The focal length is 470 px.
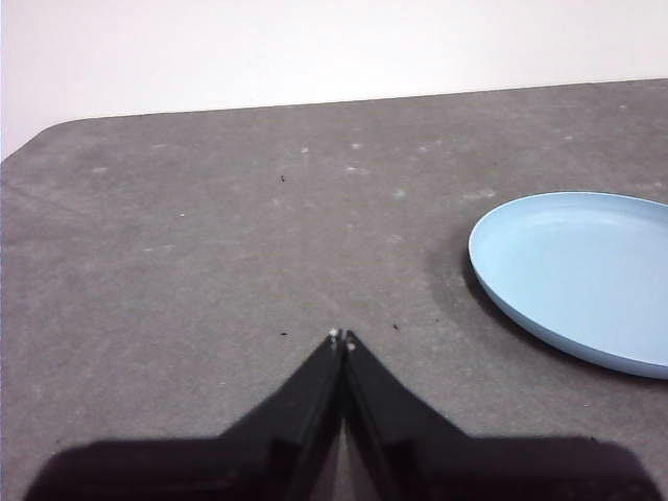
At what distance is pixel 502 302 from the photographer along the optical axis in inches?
11.49

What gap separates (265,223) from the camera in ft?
1.400

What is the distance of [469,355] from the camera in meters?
0.286

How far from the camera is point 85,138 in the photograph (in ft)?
2.082

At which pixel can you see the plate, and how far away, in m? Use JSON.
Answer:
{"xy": [579, 277], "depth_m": 0.337}

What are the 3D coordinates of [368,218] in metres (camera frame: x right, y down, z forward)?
(0.024, -0.030, 0.429)

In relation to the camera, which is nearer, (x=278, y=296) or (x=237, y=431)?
(x=237, y=431)

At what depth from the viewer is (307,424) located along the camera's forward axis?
0.271ft

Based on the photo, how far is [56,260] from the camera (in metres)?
0.386

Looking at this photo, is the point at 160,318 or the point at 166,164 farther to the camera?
the point at 166,164

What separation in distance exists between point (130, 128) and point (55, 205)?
22.9cm

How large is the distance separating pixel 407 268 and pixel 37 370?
0.828 feet

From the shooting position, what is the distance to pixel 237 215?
0.442m

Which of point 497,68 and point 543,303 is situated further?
point 497,68

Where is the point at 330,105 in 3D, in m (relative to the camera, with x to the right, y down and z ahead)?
(-0.018, -0.221, 0.721)

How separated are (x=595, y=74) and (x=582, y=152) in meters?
0.321

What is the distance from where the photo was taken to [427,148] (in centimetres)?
56.6

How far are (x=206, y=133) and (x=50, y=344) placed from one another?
400 millimetres
